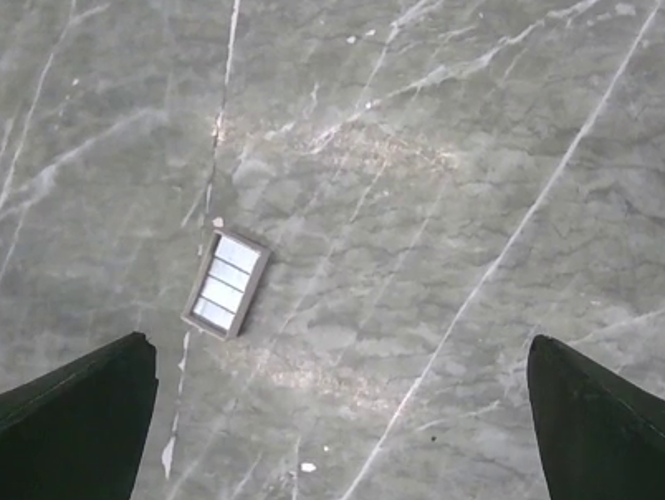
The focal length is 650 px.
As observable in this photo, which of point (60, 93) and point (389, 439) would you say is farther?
point (60, 93)

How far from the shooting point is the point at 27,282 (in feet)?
1.356

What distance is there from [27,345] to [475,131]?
302mm

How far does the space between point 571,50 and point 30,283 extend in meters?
0.340

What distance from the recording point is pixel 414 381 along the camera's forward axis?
33.0cm

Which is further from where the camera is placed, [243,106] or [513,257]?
[243,106]

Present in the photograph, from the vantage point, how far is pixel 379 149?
0.335 m

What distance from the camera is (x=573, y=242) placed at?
0.304 metres

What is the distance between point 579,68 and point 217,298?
22.0 centimetres

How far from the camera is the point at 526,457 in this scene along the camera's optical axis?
1.022ft

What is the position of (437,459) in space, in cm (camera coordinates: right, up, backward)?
(5.4, -10.7, -32.6)

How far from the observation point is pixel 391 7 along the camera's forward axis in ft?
1.091

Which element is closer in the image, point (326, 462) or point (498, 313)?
point (498, 313)

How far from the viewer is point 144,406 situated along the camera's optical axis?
143 mm

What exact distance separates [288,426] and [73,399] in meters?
0.256

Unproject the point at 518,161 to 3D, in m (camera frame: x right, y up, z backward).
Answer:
(0.090, 0.043, -0.312)

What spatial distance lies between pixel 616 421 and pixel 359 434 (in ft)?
0.847

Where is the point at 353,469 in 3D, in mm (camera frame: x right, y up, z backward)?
(11, -116, -342)

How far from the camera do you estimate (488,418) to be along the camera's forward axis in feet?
1.041

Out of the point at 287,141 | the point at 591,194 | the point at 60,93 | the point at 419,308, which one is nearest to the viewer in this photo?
the point at 591,194

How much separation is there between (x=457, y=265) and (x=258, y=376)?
0.412 ft

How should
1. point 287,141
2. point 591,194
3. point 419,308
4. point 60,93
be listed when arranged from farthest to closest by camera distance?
1. point 60,93
2. point 287,141
3. point 419,308
4. point 591,194

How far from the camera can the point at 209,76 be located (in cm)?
36.8
